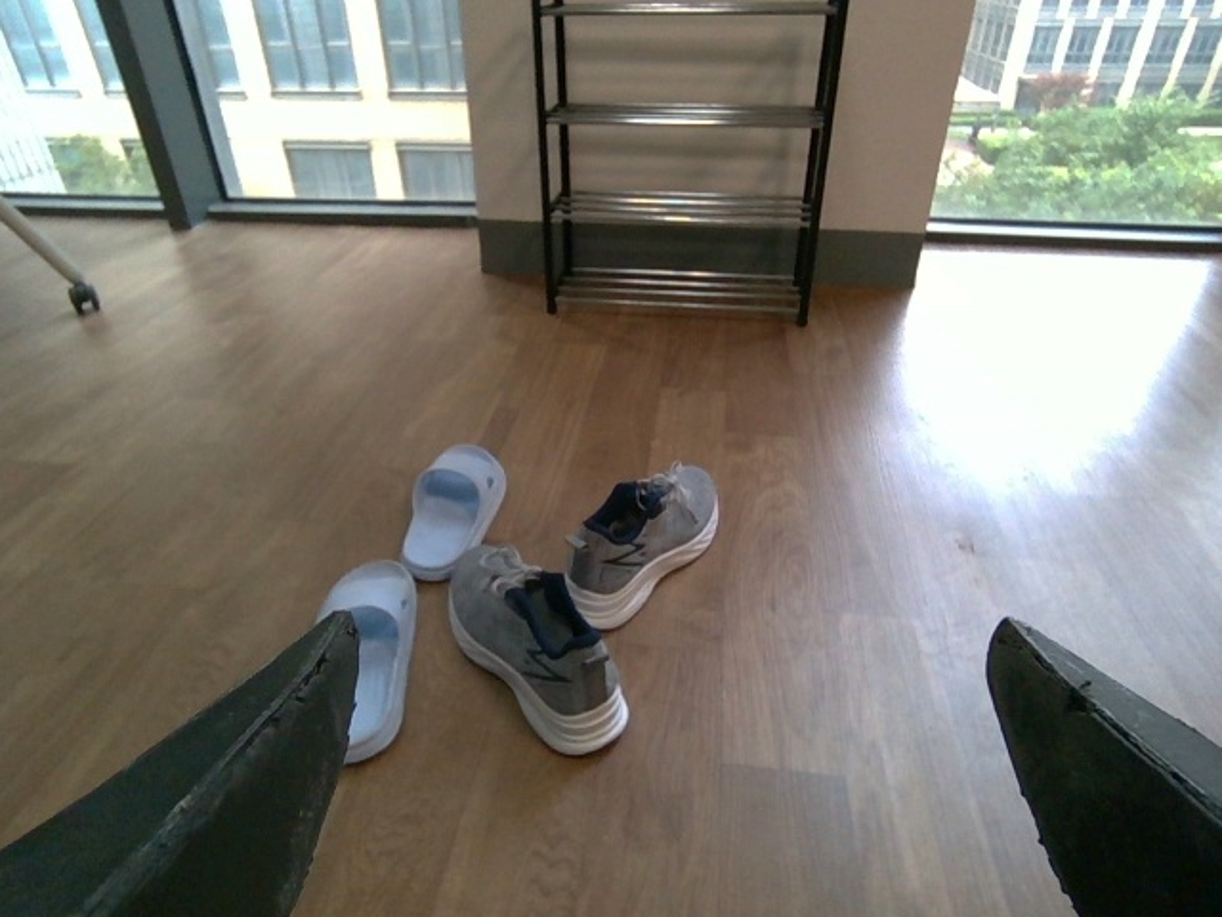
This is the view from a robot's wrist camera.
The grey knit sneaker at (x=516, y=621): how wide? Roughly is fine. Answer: 10 centimeters
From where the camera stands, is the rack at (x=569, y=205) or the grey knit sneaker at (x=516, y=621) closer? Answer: the grey knit sneaker
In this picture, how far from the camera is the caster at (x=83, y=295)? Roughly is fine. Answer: 154 centimeters
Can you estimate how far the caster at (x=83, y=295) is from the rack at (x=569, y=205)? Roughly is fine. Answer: 102 centimeters
